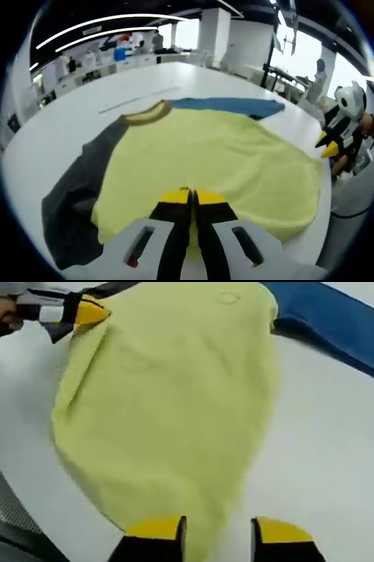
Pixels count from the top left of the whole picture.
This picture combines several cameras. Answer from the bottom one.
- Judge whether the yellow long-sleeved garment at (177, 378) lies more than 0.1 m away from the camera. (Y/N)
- Y.
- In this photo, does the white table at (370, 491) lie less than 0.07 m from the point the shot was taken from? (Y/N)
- N.
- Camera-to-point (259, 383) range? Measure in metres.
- 0.193 m.
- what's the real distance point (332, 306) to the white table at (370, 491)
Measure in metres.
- 0.225 m.
